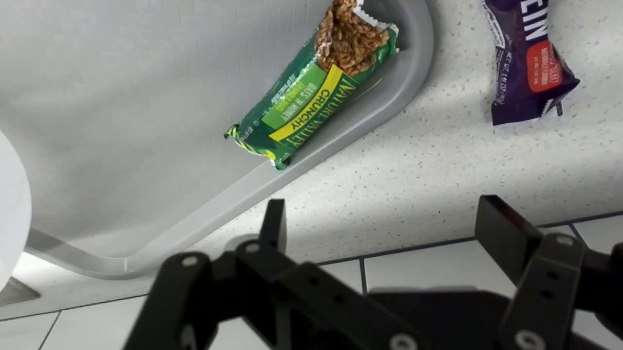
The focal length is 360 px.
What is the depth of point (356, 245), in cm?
36.0
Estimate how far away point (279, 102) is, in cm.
22.0
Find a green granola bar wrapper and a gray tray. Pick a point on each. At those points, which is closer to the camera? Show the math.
Green granola bar wrapper: pixel (349, 46), depth ~ 20.0 cm
Gray tray: pixel (245, 181), depth ~ 29.6 cm
Compare the depths: 20.0 < 29.6
Closer: green granola bar wrapper
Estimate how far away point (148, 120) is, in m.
0.260
